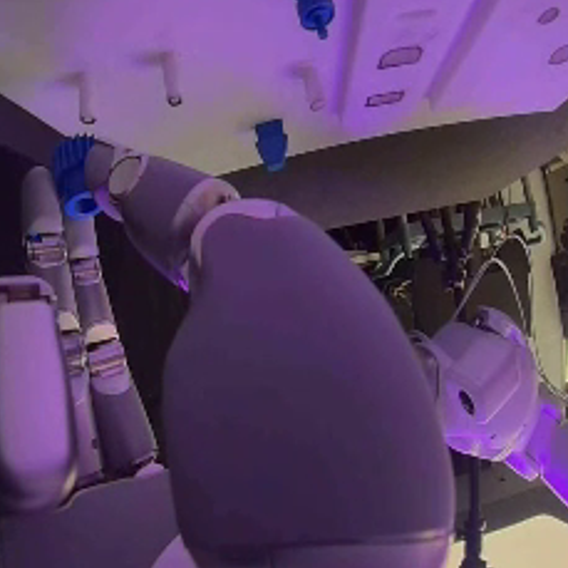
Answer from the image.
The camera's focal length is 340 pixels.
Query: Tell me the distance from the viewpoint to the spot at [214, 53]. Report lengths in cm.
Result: 14 centimeters from the camera.
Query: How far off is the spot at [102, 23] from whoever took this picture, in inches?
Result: 4 inches or so.
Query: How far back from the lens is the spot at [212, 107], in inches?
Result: It's about 7 inches away.
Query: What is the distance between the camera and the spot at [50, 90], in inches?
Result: Maybe 5 inches.
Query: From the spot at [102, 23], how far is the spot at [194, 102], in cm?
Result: 7 centimeters
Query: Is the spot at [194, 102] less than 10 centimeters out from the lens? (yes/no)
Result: no
